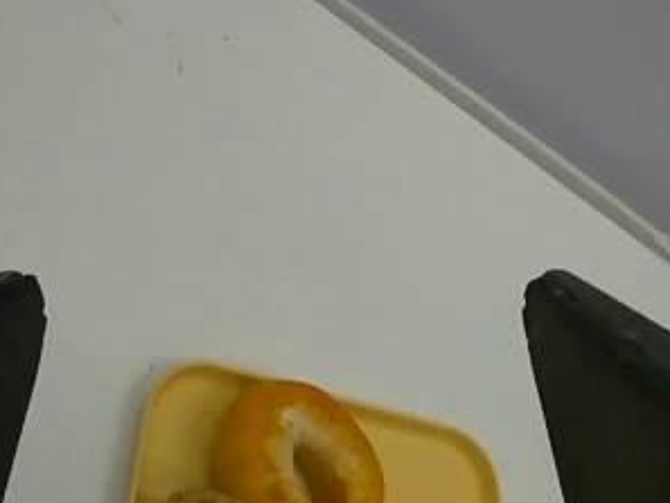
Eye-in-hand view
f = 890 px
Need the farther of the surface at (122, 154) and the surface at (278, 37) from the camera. The surface at (278, 37)
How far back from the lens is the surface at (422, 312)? 57.6 cm
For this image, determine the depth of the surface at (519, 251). 65.0 cm
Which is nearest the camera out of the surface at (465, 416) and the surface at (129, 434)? The surface at (129, 434)
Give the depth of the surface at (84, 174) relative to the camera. 49.3 cm
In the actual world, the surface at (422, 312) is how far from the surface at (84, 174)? 23.0 cm
